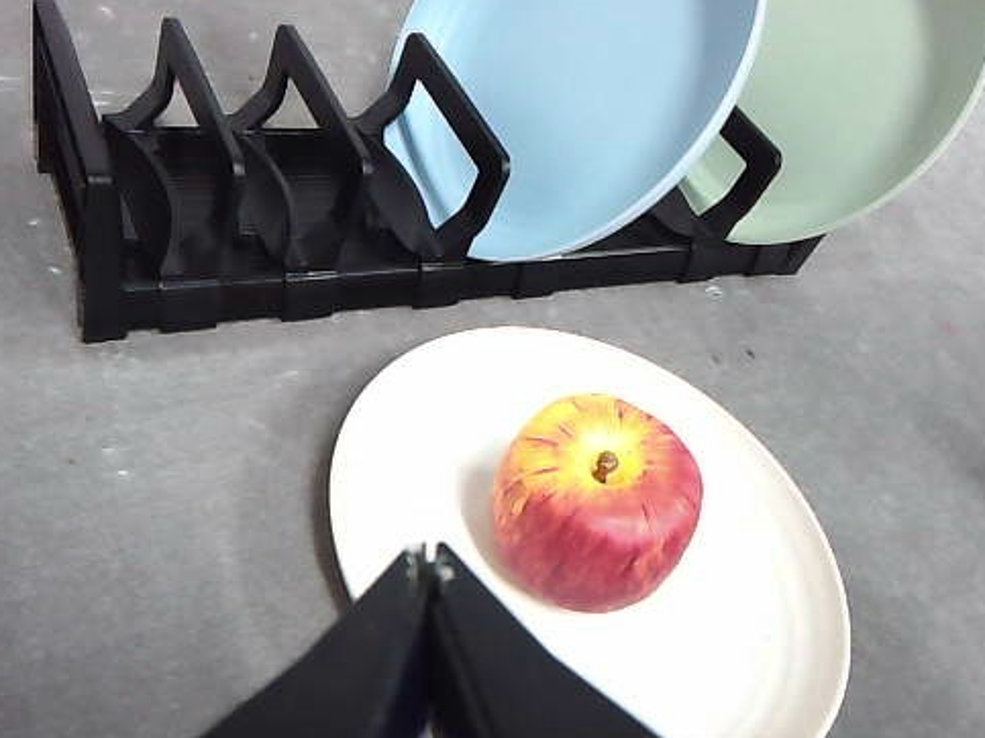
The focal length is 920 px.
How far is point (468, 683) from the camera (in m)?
0.091
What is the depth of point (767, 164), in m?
0.483
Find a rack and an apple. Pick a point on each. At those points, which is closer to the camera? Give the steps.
Rack: at (229, 217), depth ≈ 35.7 cm
Apple: at (596, 486), depth ≈ 30.3 cm
Compare the depths: 30.3 < 35.7
Answer: apple
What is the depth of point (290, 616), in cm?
31.2
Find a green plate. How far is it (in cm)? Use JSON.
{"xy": [875, 54], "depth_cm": 48.3}
